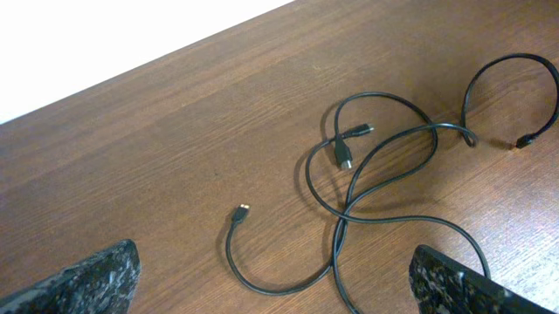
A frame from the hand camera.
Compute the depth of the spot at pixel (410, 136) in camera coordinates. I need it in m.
0.422 meters

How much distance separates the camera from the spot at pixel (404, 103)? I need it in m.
0.452 meters

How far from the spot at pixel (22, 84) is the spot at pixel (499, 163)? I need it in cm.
74.1 centimeters

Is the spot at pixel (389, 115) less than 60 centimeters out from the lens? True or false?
True

